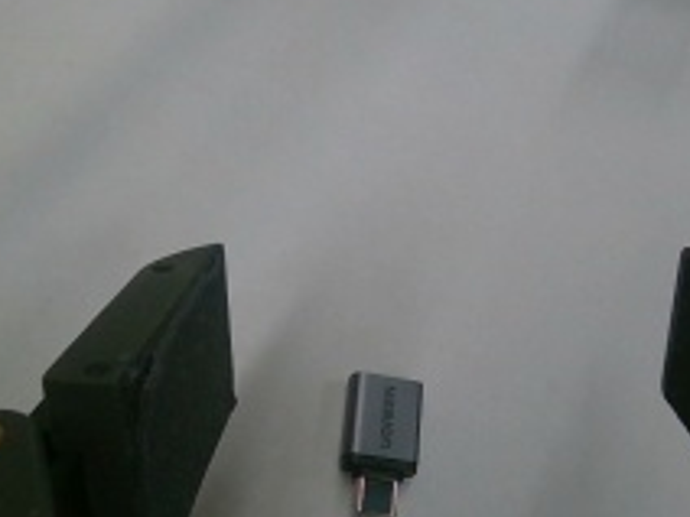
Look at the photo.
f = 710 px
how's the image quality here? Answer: It's dim, soft and a bit grainy, with low contrast on the pale background.
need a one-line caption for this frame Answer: A gripper's dark jaws are open over a pale surface with a small grey USB-style adapter on it.
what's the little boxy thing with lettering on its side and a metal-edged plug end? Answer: It looks like a small USB adapter with a grey body.
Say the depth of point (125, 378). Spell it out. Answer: Sixty-seven millimetres
